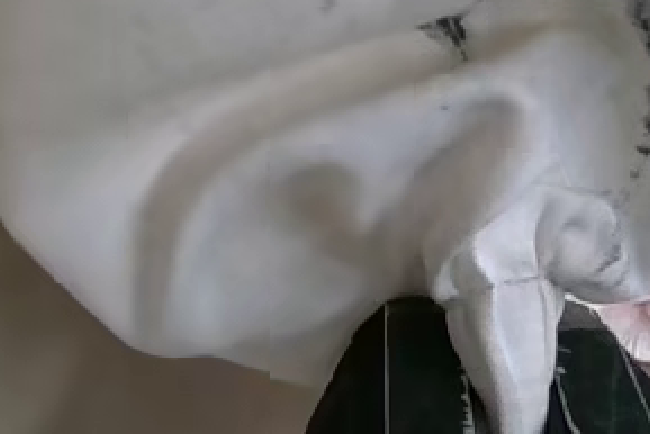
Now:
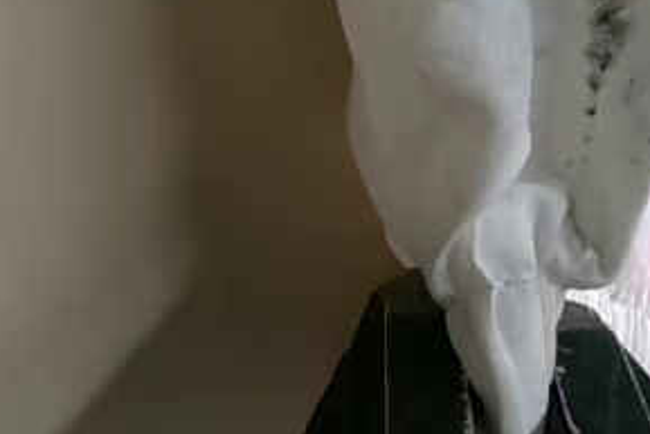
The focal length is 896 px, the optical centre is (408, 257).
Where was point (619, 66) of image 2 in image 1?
moved
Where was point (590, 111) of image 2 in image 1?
moved
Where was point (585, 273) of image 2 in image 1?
moved
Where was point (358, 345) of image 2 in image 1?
on the gripper
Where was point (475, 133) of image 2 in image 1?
moved
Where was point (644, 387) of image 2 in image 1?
on the gripper
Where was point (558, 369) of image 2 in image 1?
on the gripper
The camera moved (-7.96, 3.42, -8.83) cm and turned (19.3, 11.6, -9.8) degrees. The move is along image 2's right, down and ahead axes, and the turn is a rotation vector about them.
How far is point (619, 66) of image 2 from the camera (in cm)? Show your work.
Match in image 1: it moved, so can't triangulate
Estimated depth ≈ 6.5 cm
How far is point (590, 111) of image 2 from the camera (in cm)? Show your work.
Match in image 1: it moved, so can't triangulate
Estimated depth ≈ 6.6 cm
